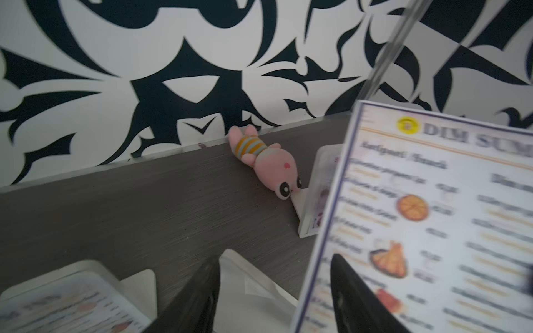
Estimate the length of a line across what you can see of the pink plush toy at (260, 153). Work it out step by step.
True size ≈ 22.0 cm
Endpoints: (233, 126), (298, 190)
Size in pixels = √((298 - 233)² + (190 - 126)²) = 91 px
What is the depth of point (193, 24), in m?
0.350
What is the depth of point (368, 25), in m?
0.517
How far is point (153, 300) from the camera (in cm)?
30.2
